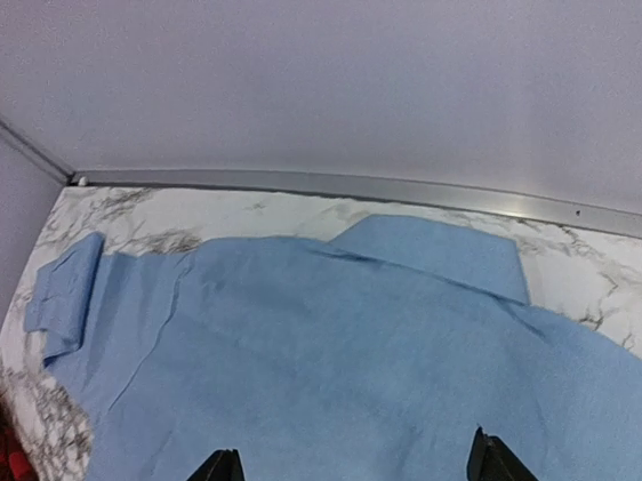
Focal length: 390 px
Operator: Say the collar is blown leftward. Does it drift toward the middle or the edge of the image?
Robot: the middle
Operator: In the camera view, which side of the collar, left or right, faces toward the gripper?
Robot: left
